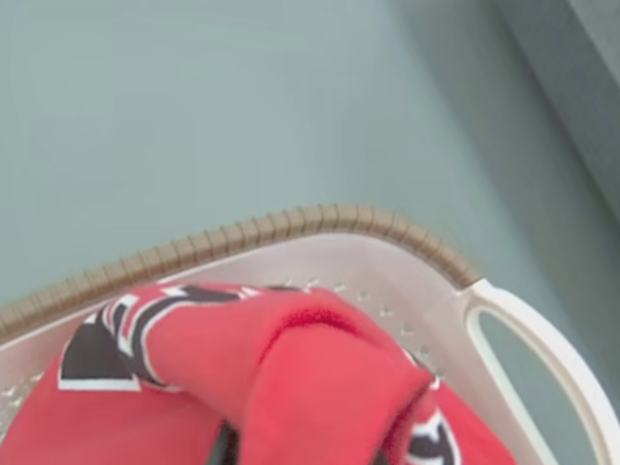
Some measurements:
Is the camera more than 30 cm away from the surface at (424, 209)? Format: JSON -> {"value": true}
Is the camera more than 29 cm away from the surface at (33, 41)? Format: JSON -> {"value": true}
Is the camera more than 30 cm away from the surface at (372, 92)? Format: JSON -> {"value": true}
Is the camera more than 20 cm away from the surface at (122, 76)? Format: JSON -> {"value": true}
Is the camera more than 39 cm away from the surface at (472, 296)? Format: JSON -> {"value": false}
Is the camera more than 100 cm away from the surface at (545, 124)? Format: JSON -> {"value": false}
